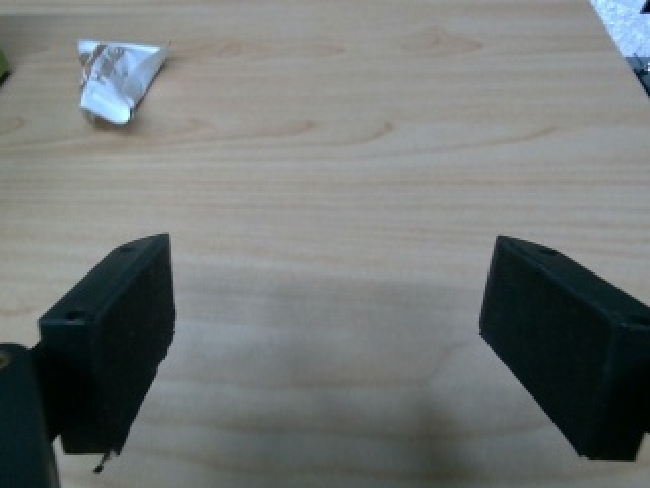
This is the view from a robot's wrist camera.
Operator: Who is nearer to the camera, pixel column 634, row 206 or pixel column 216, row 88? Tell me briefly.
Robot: Looks like pixel column 634, row 206.
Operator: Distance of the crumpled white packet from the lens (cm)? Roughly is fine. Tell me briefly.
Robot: About 18cm from the camera.
